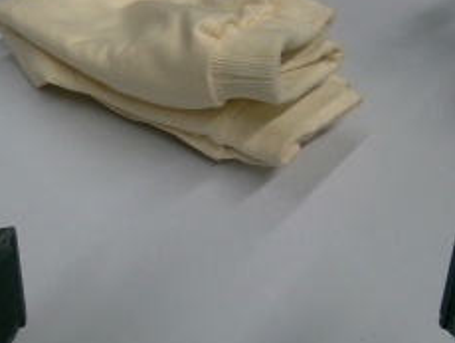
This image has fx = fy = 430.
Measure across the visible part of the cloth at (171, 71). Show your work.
True size ≈ 17.0 cm
Opposite edges: (26, 71), (333, 71)
Size in pixels = 333 − 26 = 307 px
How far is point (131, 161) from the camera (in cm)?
22.5
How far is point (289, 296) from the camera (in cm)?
17.9
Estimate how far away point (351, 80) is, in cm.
29.2
